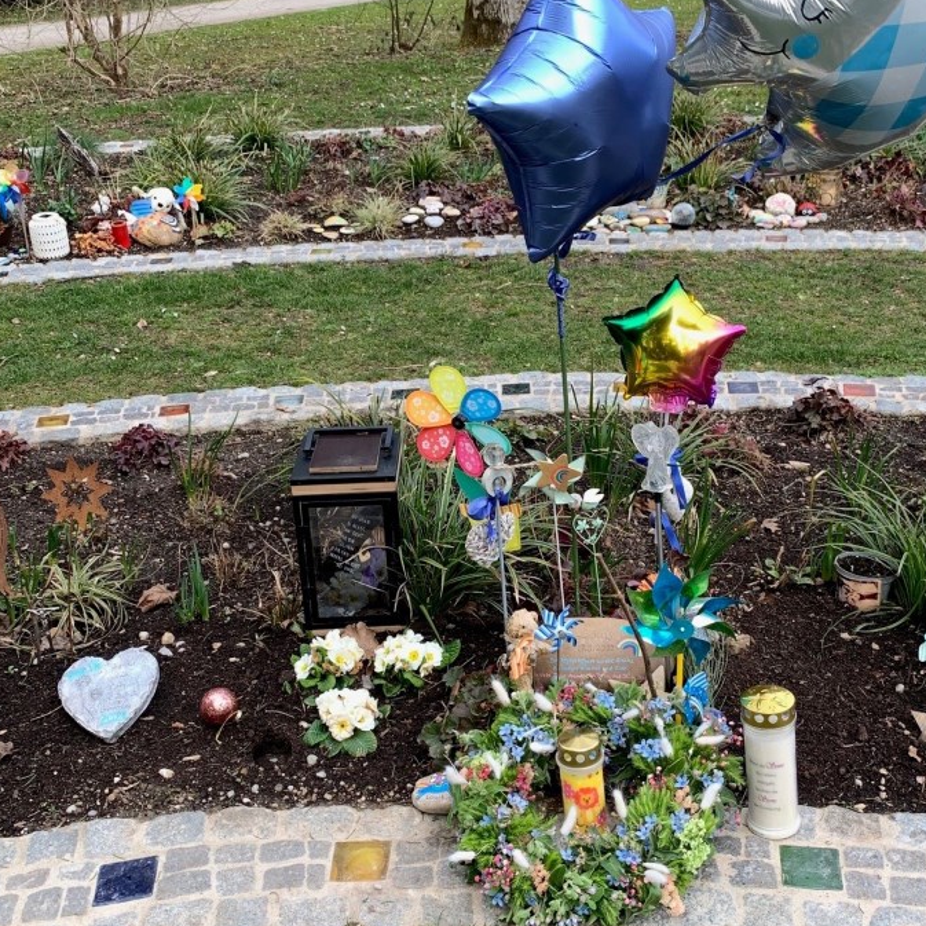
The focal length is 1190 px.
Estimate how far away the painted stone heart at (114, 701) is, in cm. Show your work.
Endpoints: (57, 688), (157, 688)
Real size ≈ 28.4 cm
Size in the image = 157 - 57 = 100 px
Depth = focal length * real size / size in the image = 1190 * 28.4 / 100 = 338.0 cm
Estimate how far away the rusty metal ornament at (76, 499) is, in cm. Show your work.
Endpoints: (71, 458), (71, 525)
Real size ≈ 22.8 cm
Size in the image = 525 - 458 = 67 px
Depth = focal length * real size / size in the image = 1190 * 22.8 / 67 = 405.0 cm
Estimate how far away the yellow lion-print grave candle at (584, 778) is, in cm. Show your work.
Endpoints: (579, 728), (584, 829)
Real size ≈ 24.0 cm
Size in the image = sqrt((584 - 579)^2 + (829 - 728)^2) = 101 px
Depth = focal length * real size / size in the image = 1190 * 24.0 / 101 = 282.8 cm
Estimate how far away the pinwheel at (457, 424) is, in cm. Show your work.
Endpoints: (462, 376), (462, 497)
Real size ≈ 30.7 cm
Size in the image = 497 - 376 = 121 px
Depth = focal length * real size / size in the image = 1190 * 30.7 / 121 = 301.9 cm
